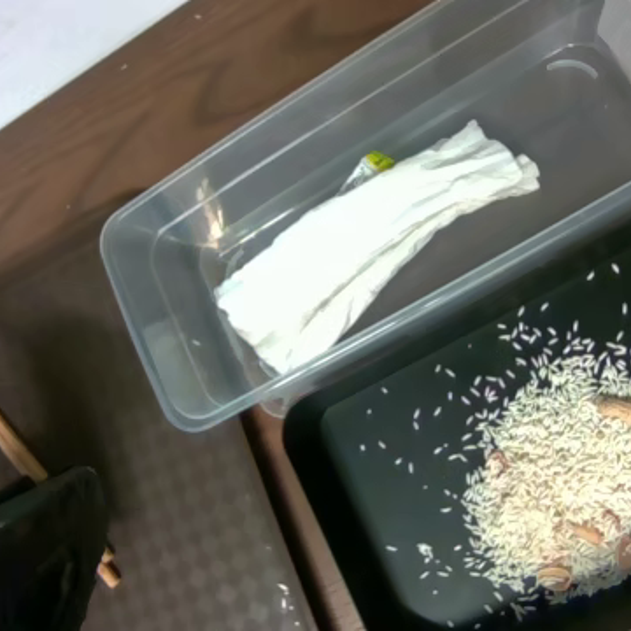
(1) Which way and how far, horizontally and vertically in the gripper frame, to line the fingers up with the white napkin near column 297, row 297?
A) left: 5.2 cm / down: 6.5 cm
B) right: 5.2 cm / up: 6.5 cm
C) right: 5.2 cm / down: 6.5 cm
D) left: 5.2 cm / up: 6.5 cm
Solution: A) left: 5.2 cm / down: 6.5 cm
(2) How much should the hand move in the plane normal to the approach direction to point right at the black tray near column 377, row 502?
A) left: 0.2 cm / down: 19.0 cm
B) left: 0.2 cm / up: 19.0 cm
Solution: A) left: 0.2 cm / down: 19.0 cm
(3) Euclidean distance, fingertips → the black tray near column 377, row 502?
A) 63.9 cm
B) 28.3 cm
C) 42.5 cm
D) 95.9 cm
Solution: B) 28.3 cm
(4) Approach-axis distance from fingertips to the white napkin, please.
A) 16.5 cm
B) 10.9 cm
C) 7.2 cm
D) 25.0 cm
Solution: D) 25.0 cm
